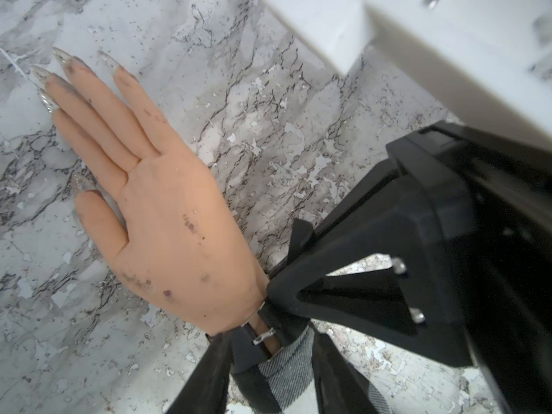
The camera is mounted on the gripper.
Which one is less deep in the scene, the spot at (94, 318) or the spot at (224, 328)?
spot at (224, 328)
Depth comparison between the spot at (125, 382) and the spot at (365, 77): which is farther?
spot at (365, 77)
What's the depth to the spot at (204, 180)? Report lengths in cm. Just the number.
13
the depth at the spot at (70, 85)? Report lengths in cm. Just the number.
15
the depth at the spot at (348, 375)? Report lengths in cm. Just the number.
7
